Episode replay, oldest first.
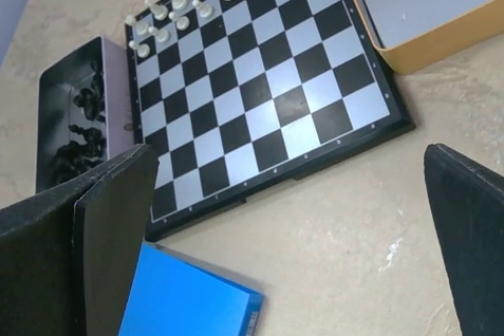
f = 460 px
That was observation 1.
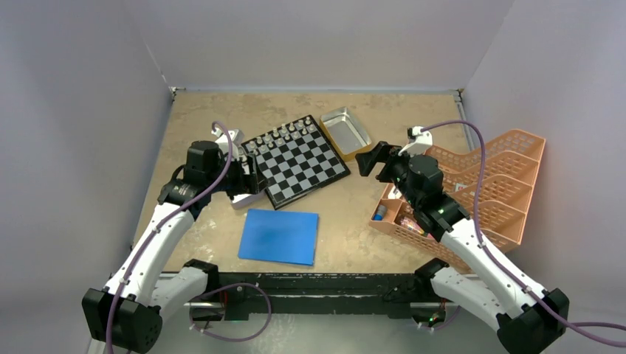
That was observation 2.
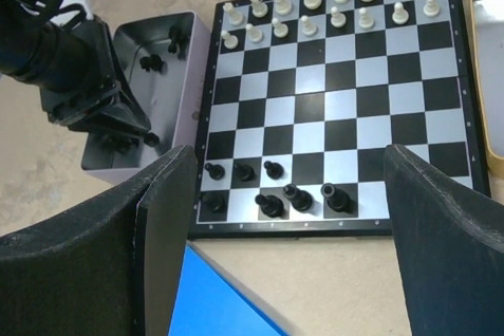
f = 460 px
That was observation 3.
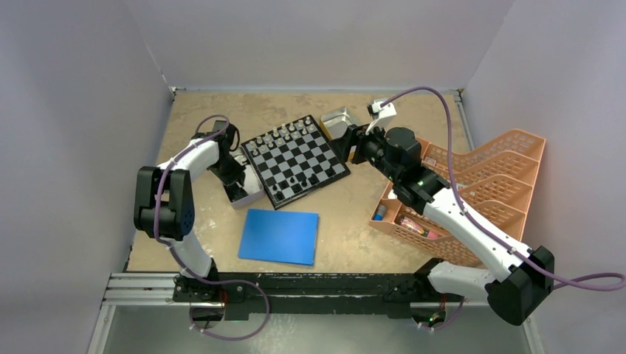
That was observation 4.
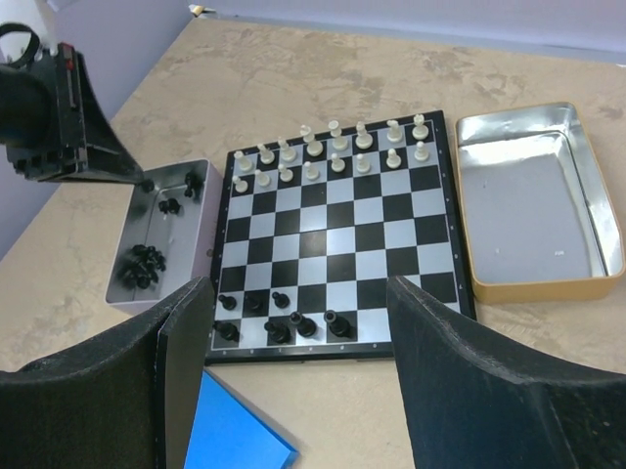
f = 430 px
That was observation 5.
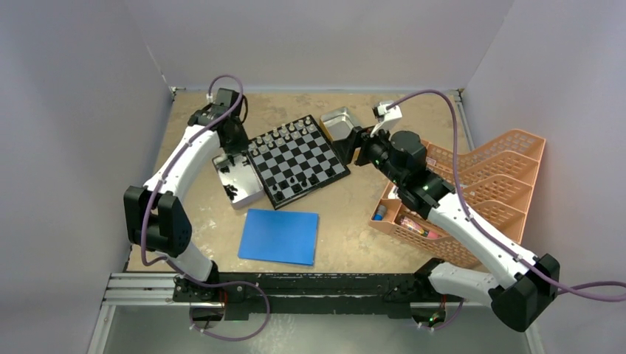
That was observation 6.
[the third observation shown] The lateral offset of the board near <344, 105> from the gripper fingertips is 2.0 inches to the right.
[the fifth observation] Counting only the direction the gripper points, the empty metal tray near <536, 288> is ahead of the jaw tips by 4.3 inches.
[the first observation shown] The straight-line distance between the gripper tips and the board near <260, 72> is 12.0 inches.
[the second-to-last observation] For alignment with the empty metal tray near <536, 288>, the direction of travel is right.
